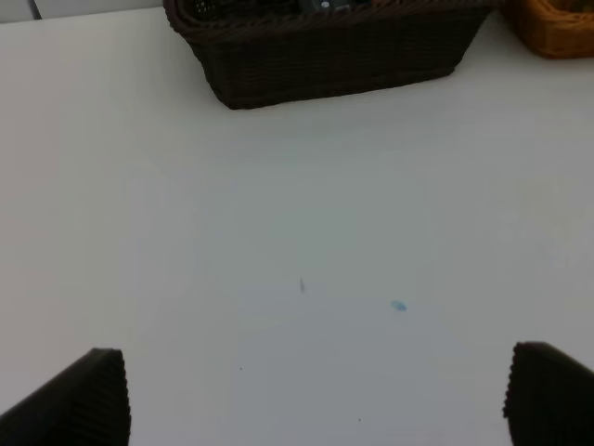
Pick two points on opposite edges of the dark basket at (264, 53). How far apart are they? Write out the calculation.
Actual span ≈ 26.0 cm
Edge pixels: (195, 54), (463, 54)
Apparent span = 463 - 195 = 268 px
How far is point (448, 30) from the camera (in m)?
0.52
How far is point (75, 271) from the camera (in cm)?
44.6
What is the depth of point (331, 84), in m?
0.55
